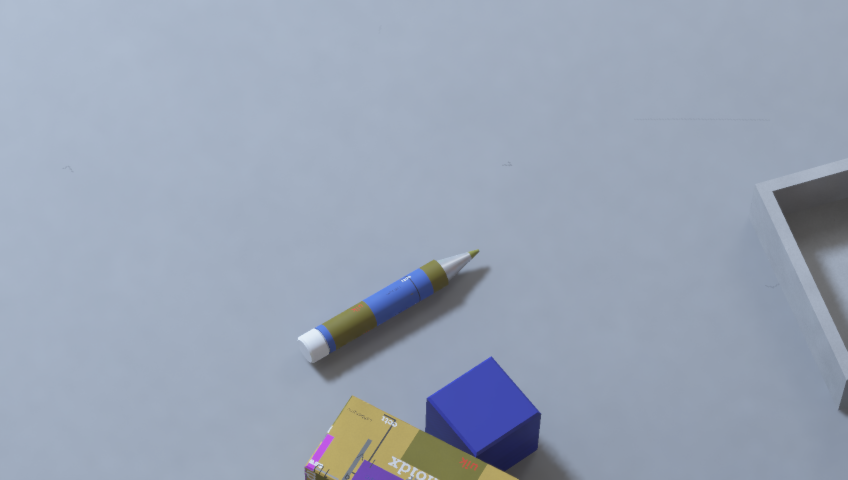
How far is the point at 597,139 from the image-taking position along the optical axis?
5.262 feet

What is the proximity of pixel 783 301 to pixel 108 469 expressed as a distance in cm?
35.1

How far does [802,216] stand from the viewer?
1.577 meters

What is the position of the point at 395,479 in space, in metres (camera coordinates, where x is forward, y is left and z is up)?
(1.452, 0.014, -0.114)

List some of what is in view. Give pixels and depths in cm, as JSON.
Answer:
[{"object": "marker", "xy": [381, 306], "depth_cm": 153.2}]

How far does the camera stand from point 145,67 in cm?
162.3

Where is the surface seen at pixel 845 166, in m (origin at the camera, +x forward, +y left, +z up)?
(1.560, -0.215, 0.037)

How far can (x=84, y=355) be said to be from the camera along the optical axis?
5.020 feet

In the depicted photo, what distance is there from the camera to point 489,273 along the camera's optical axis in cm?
156.0

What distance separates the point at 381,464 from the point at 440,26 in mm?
290

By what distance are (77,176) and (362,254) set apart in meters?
0.155

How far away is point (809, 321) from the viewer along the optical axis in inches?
60.13

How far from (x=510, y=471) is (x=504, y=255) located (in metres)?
0.124

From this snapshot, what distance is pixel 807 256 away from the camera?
1.565 meters

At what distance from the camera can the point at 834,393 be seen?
151.9 centimetres

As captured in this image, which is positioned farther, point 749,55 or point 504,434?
point 749,55

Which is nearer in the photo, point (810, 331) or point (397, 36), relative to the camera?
point (810, 331)
